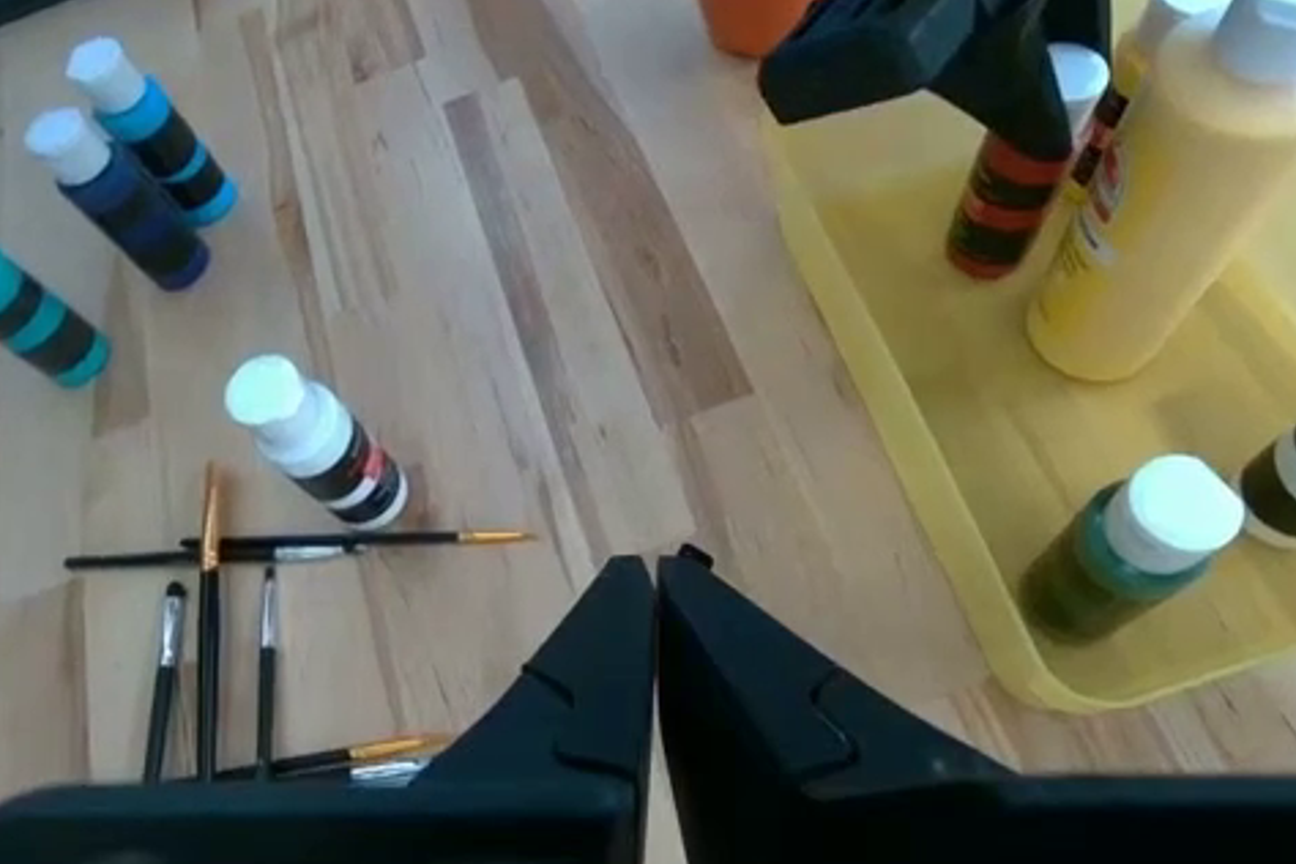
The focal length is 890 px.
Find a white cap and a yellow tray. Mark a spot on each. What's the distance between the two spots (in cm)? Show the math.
White cap: pixel (1177, 512), depth ≈ 22.7 cm
Yellow tray: pixel (1013, 438), depth ≈ 34.6 cm
Difference in the image plane ≈ 2.4 cm
Depth difference = 34.6 - 22.7 = 11.9 cm
Distance = sqrt(difference in the image plane^2 + depth difference^2) = sqrt(2.4^2 + 11.9^2) = 12.1 cm
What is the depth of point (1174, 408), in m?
0.339
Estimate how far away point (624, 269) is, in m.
0.415
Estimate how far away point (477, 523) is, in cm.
37.2
